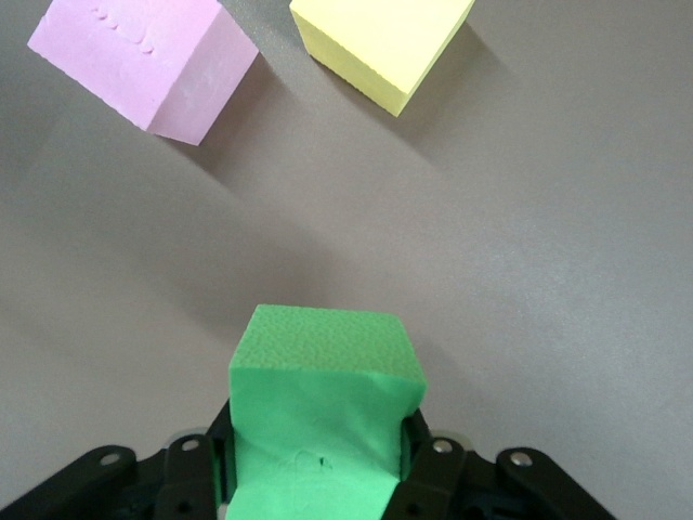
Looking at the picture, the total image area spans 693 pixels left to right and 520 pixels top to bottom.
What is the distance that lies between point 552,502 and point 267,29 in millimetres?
243

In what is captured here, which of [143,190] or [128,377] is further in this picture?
[128,377]

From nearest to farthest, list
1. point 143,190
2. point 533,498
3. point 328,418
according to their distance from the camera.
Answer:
point 533,498
point 328,418
point 143,190

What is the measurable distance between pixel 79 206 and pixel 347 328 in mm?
194

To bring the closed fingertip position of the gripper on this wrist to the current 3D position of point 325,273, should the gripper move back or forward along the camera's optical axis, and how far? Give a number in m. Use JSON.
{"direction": "forward", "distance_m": 0.085}

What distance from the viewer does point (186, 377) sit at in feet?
0.87

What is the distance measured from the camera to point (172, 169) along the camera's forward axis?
0.24 m

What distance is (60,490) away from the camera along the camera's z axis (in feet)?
0.31

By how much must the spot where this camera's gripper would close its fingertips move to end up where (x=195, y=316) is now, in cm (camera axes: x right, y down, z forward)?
(-8.4, -3.0, 9.3)

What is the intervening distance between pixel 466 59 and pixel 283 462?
21.4 centimetres

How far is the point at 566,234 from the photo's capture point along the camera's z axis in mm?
239

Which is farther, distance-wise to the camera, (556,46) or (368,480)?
(556,46)

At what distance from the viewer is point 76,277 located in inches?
10.08

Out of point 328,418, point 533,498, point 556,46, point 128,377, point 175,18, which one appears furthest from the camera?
point 128,377

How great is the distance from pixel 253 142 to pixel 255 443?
0.551 ft

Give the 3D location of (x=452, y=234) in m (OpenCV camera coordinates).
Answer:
(0.059, -0.017, 0.242)

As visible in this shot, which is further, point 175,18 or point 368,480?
point 175,18

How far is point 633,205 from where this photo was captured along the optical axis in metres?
0.23

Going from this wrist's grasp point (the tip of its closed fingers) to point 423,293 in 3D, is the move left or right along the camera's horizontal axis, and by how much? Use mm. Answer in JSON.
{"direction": "right", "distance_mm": 54}

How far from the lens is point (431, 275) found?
0.25m

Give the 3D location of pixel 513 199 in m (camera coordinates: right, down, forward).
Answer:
(0.093, -0.037, 0.237)

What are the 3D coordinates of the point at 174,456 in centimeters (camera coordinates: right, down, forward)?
(-4.6, 5.0, 10.9)

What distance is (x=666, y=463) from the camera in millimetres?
259

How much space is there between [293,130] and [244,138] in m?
0.03

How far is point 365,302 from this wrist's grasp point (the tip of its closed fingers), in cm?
9.7

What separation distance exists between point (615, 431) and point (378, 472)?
0.666ft

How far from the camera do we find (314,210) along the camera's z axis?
9.58 inches
